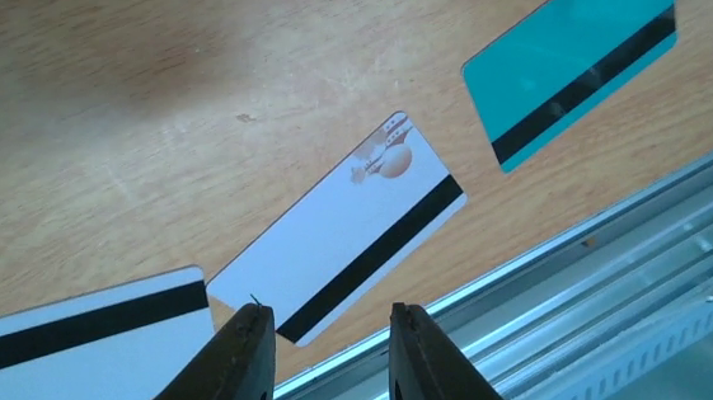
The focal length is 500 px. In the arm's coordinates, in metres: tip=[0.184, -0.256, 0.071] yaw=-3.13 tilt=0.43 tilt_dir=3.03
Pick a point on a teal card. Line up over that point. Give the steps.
Teal card: at (580, 47)
Going straight down, the gripper lands at: (245, 177)
Offset right in the picture ≈ 0.119 m
Offset up in the picture ≈ 0.026 m
Picture right, in the arm's axes = (cos(yaw), sin(yaw)) = (cos(-3.13), sin(-3.13)) = (-1.000, -0.012)
Picture up, in the arm's axes = (-sin(yaw), cos(yaw)) = (0.012, -1.000)
Move = offset right × picture right + offset up × picture up = 0.119 × (-1.000, -0.012) + 0.026 × (0.012, -1.000) = (-0.119, -0.027) m
Goal = tip + move = (0.184, -0.256) + (-0.119, -0.027) = (0.065, -0.283) m
Distance to move = √((-0.119)² + (-0.027)²) = 0.122 m
Lined up already (within 0.02 m)? 0.122 ≥ 0.02, so no
